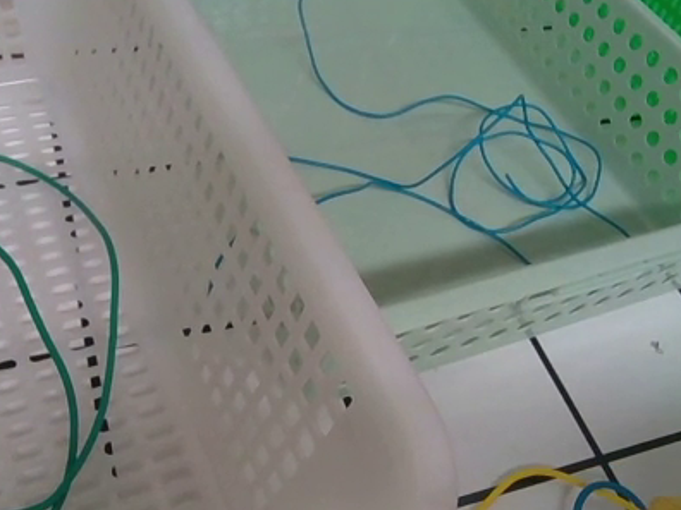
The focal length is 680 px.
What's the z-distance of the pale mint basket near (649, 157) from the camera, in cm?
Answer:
38.9
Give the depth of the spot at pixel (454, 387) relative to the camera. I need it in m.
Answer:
0.303
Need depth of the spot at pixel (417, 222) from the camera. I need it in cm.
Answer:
35.8
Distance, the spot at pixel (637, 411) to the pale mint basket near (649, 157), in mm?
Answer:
151
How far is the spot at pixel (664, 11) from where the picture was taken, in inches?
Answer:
15.2
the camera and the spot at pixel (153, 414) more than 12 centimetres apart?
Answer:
yes
